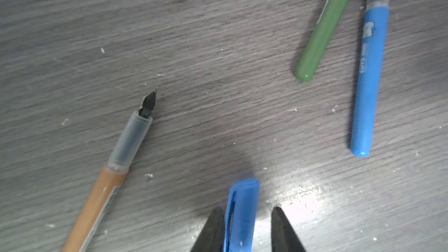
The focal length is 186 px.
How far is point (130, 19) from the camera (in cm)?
10.1
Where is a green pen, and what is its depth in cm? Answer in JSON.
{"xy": [327, 19], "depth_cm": 10.1}
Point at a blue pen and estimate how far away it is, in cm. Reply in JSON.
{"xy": [367, 83], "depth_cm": 10.3}
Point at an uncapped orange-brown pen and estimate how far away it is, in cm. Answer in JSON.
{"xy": [93, 208], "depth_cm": 9.8}
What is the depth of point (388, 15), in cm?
10.2
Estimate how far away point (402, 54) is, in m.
0.113
